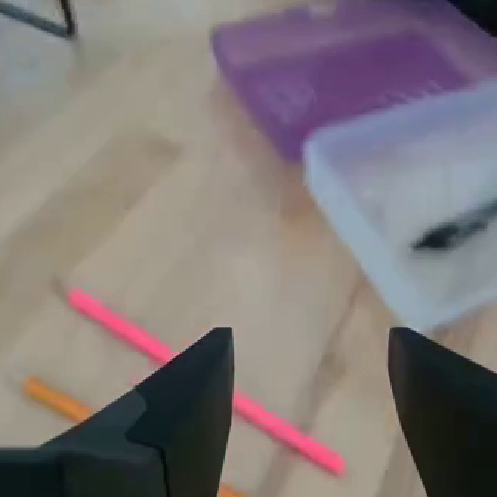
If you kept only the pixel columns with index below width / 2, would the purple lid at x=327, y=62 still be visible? no
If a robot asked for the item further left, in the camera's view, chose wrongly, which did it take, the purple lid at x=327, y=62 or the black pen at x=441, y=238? the black pen
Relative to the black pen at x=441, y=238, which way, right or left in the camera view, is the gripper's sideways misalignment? left
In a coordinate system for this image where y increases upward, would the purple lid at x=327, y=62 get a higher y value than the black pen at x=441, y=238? yes
